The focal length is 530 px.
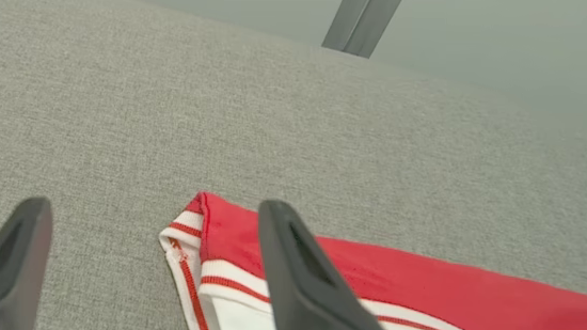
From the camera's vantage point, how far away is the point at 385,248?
0.871 feet

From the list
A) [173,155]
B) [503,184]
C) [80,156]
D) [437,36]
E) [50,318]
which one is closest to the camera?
[50,318]

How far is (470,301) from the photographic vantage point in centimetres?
25.6

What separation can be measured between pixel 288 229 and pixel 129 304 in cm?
12.9

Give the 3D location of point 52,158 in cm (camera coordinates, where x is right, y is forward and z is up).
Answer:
(-11.7, 24.1, 0.4)

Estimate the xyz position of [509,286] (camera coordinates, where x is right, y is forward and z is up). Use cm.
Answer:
(9.8, 27.6, -5.7)

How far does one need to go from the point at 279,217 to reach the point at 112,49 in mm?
284

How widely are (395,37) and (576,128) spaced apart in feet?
1.12

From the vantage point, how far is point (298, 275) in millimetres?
87

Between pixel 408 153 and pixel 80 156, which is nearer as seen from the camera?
pixel 80 156

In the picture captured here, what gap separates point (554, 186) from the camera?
400mm

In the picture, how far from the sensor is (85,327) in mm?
185

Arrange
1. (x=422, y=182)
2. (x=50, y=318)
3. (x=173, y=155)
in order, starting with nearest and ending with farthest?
1. (x=50, y=318)
2. (x=173, y=155)
3. (x=422, y=182)

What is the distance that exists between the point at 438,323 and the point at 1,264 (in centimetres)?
19.9

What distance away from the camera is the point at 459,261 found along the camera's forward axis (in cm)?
29.8

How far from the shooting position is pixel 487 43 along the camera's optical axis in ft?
2.74

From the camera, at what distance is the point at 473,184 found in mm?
362

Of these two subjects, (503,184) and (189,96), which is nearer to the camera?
(189,96)

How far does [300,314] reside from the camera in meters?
0.08

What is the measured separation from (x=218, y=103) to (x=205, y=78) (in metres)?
0.03

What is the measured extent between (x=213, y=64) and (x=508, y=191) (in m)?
0.20

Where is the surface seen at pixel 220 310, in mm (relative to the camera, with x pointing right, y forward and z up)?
(-27, 199, -56)

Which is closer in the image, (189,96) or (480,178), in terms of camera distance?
(189,96)
